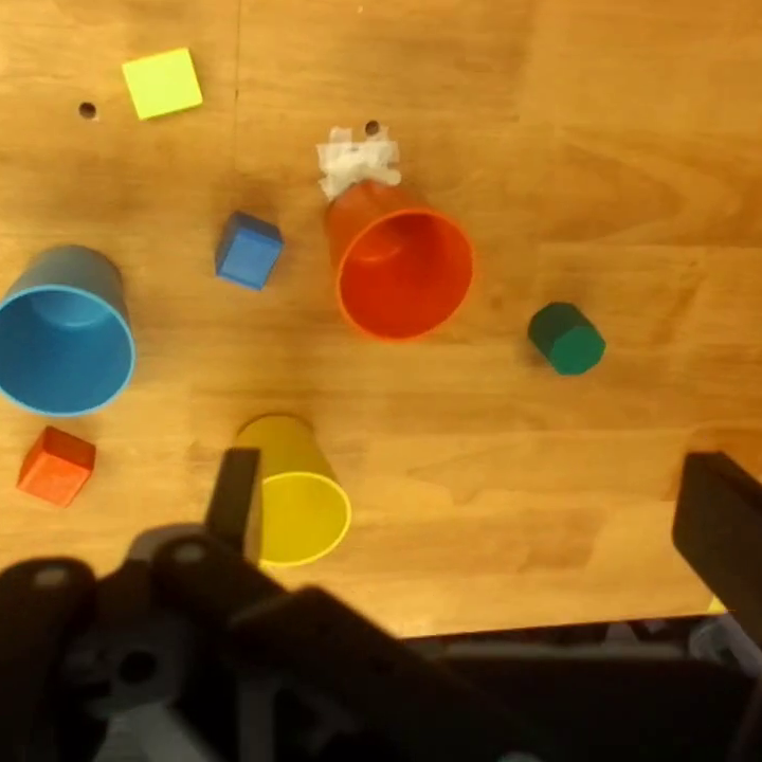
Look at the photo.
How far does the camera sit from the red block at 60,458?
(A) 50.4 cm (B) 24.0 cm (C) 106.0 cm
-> A
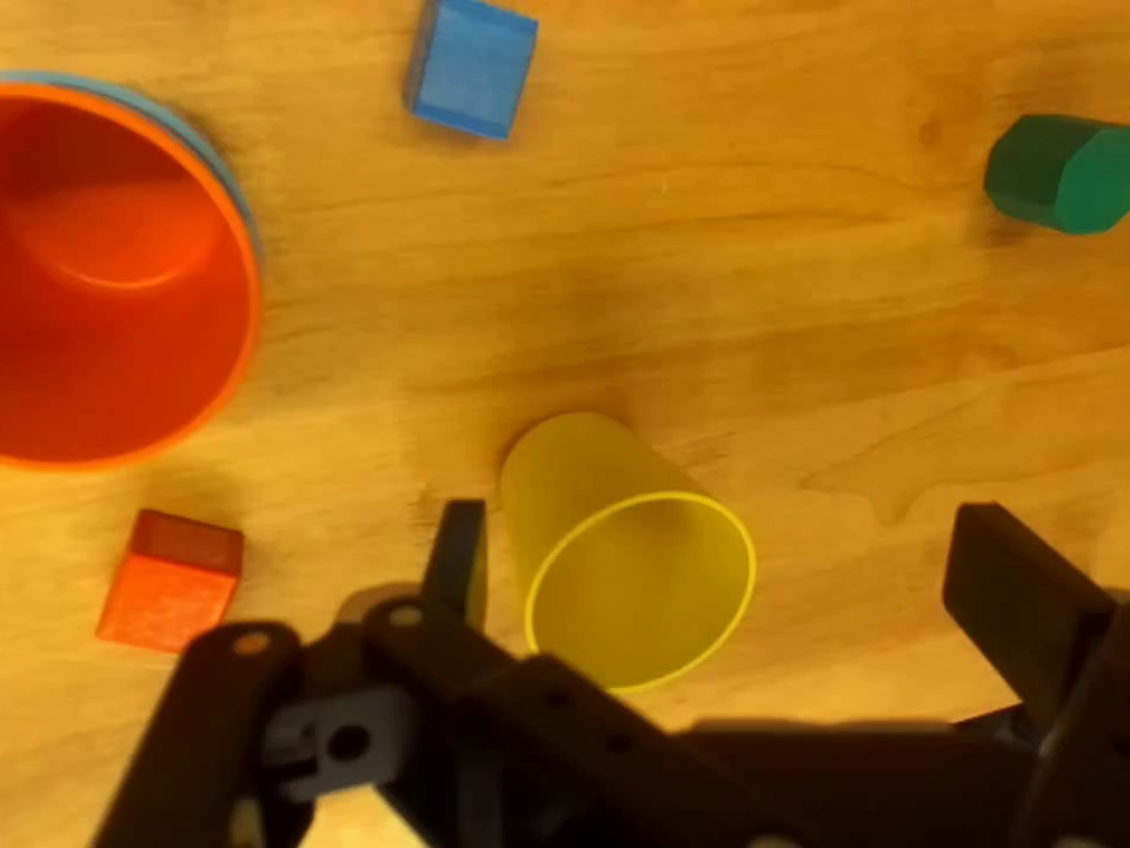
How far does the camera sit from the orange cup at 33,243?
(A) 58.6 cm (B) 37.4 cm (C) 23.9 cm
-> C
